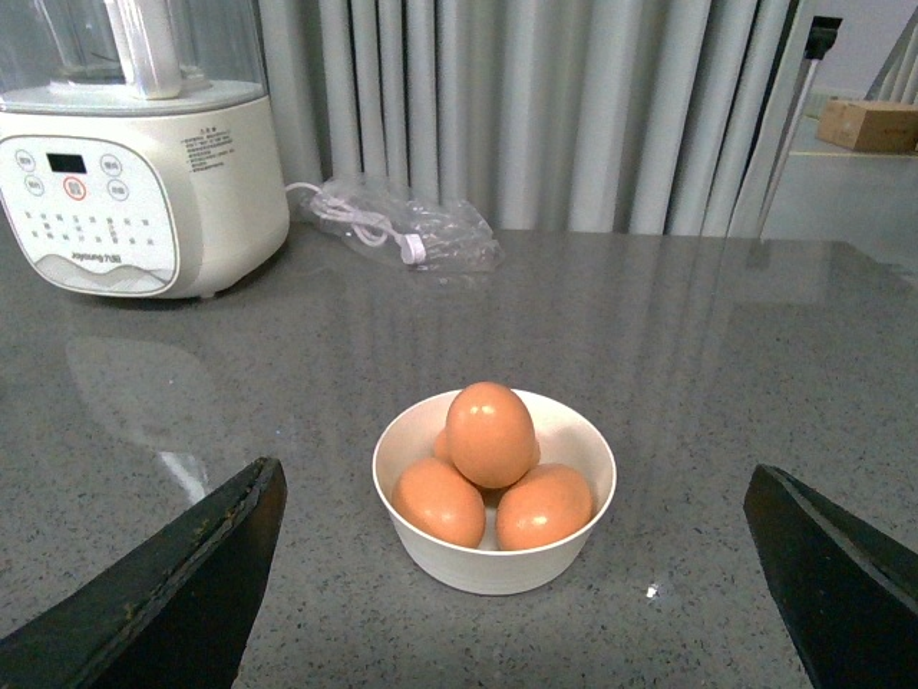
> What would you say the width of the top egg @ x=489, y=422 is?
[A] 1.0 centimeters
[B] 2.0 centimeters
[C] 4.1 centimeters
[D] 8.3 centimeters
C
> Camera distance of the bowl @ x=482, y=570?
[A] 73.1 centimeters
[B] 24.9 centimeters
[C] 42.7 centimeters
B
